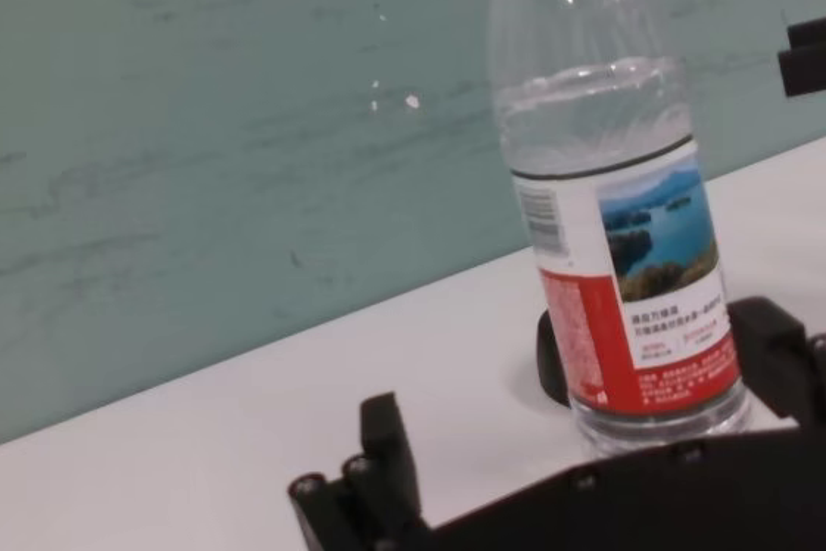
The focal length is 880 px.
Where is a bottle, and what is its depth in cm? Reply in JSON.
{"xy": [617, 159], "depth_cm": 28.2}
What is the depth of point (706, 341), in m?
0.298
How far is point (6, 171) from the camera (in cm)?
51.6
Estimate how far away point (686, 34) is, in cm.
63.6
